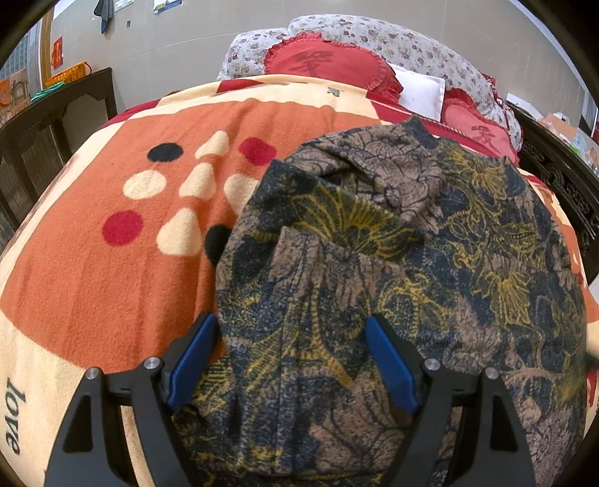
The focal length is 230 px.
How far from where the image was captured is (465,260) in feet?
0.43

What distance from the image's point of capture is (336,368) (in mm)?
85

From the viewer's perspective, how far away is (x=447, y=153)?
0.523 feet

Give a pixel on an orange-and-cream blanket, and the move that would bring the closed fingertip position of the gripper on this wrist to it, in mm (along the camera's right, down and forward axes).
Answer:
[93, 281], offset (-114, -20, -33)

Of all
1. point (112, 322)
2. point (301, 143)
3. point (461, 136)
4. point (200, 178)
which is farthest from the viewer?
point (461, 136)

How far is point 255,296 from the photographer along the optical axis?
0.326ft

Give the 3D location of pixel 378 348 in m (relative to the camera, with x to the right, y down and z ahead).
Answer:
(0.037, 0.039, 0.085)

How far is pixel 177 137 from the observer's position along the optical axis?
173 mm

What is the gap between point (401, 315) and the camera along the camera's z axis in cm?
10.5

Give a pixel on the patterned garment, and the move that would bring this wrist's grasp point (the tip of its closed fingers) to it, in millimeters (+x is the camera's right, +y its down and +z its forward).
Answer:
(393,262), offset (60, -31, -7)

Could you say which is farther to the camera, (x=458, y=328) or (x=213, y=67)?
(x=213, y=67)

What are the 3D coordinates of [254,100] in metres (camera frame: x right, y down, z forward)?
(-0.037, -0.166, 0.203)

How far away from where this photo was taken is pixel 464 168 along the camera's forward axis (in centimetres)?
15.5

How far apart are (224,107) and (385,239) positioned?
20.4 centimetres

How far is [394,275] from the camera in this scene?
0.12m

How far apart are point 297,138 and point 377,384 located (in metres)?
0.18

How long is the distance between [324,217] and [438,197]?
0.350 feet

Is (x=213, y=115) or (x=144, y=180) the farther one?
(x=213, y=115)

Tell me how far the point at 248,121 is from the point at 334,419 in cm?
22.3
